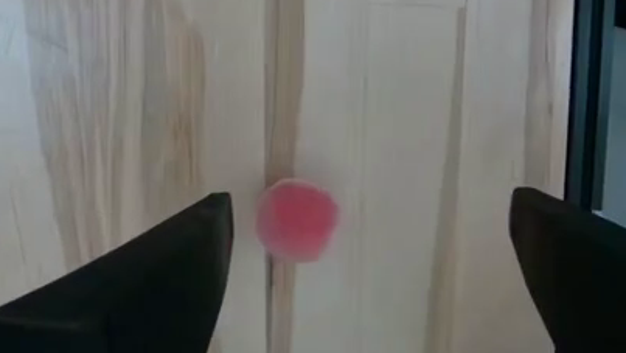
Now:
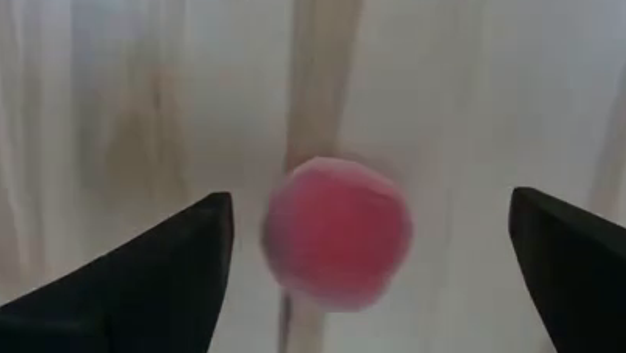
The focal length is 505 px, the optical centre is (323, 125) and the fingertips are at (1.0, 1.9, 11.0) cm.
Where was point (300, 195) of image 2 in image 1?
[276, 195]
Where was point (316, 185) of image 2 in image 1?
[284, 189]
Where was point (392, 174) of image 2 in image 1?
[327, 186]
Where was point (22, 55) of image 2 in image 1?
[112, 131]
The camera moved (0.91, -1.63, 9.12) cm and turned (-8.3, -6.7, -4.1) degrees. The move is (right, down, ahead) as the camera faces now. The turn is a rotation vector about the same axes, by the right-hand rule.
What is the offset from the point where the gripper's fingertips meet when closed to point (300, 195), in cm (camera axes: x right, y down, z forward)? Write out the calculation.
In image 1: (276, 195)
Lens distortion: small
Without the rotation = (276, 195) rotated by (8.3, 6.7, 4.1) degrees = (333, 120)
Shift in y = 120 - 195 = -75 px
Pixels from centre = 120 - 125 = -5 px
Depth = (focal length * move down - pixels from centre * move ahead) / shift = (505 * (-1.63) - (-5) * 9.12) / (-75) = (-823.15 - (-45.6)) / (-75) = -777.55 / (-75) = 10.4 cm
Right of the camera = (x - centre x) * depth / focal length = (300 - 323) * 10.4 / 505 = -0.5 cm
Down from the camera = (y - centre y) * depth / focal length = (195 - 125) * 10.4 / 505 = 1.4 cm
Offset = (right, down, depth) - fingertips = (-0.5, 1.4, 10.4) - (1.0, 1.9, 11.0) = (-1.5, -0.5, -0.6) cm
Between the fingers? yes
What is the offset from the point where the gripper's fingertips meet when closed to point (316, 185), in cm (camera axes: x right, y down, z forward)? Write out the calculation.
In image 1: (284, 189)
Lens distortion: small
Without the rotation = (284, 189) rotated by (8.3, 6.7, 4.1) degrees = (341, 115)
Shift in y = 115 - 185 = -70 px
Pixels from centre = 115 - 125 = -10 px
Depth = (focal length * move down - pixels from centre * move ahead) / shift = (505 * (-1.63) - (-10) * 9.12) / (-70) = (-823.15 - (-91.2)) / (-70) = -731.95 / (-70) = 10.5 cm
Right of the camera = (x - centre x) * depth / focal length = (316 - 323) * 10.5 / 505 = -0.1 cm
Down from the camera = (y - centre y) * depth / focal length = (185 - 125) * 10.5 / 505 = 1.2 cm
Offset = (right, down, depth) - fingertips = (-0.1, 1.2, 10.5) - (1.0, 1.9, 11.0) = (-1.1, -0.7, -0.5) cm
Between the fingers? yes
